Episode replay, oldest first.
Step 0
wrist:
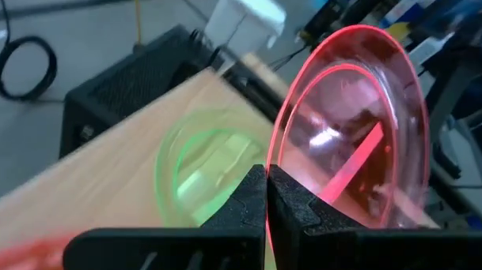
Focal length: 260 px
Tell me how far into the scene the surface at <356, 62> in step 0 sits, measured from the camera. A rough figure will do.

roughly 16 cm

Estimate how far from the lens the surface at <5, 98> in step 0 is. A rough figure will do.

roughly 110 cm

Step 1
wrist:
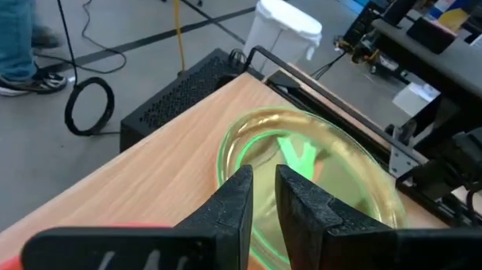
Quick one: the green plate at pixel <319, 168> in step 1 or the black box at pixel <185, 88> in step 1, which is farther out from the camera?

the black box

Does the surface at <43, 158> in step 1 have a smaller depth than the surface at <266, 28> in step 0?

yes

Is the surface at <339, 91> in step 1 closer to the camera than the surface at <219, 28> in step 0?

no

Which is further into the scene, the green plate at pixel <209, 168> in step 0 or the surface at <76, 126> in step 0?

the surface at <76, 126> in step 0

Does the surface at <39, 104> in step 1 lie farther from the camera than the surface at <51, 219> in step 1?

yes

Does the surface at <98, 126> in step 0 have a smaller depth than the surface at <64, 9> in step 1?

yes

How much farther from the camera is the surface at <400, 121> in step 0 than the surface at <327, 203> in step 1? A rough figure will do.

11 cm

